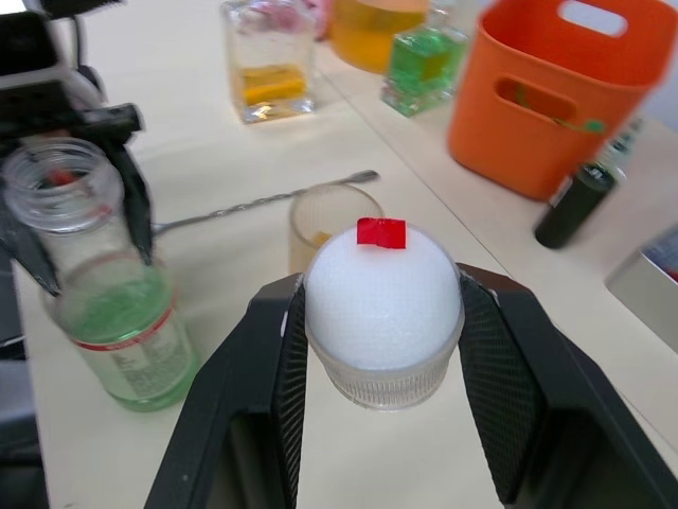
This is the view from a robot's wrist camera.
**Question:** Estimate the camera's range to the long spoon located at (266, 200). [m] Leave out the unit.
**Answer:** 0.423

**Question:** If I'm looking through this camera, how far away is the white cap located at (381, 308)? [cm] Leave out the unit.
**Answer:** 8.8

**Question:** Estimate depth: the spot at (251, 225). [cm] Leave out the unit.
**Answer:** 40.2

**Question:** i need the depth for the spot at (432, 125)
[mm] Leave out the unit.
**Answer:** 537

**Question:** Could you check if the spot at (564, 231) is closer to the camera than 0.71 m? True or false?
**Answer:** True.

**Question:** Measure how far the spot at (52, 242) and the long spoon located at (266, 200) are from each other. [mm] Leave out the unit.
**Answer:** 267

